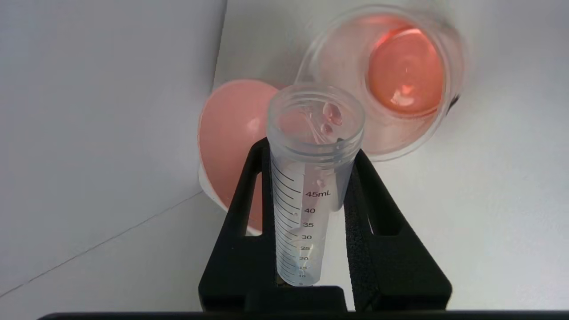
If you measured straight from the spot at 389,42 to the spot at 32,14 with a ruler, what would you get? Roughly is fine.
26 centimeters
The spot at 15,165 to the spot at 178,254, how far? Roughly is fine.
32 centimeters
For this image, determine the depth of the spot at 178,254. Roughly is fine.
51 centimeters
What's the z-distance of the spot at 526,143 from the camera? Roughly is fine.
21 centimeters
How far from the camera would you say the spot at 15,165 is? Roughly is fine.
23 centimeters
Is the spot at 509,290 nearer to the camera than the spot at 32,14, or the other way round?
The spot at 32,14
